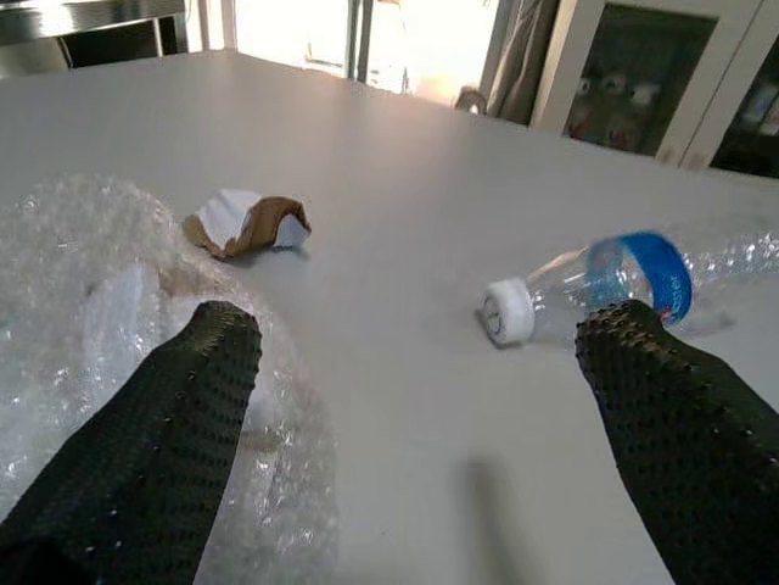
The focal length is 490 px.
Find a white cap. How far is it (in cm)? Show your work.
Pixel: (506, 307)
Endpoints: (501, 280), (513, 341)
Apparent span = √((513 - 501)² + (341 - 280)²) = 62 px
Actual span ≈ 3.0 cm
Distance from the camera = focal length × actual span / apparent span = 490 × 3.0 / 62 = 23.7 cm
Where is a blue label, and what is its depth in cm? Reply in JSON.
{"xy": [661, 262], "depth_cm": 22.3}
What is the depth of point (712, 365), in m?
0.073
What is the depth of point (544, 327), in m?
0.241
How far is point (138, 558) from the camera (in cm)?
5.8
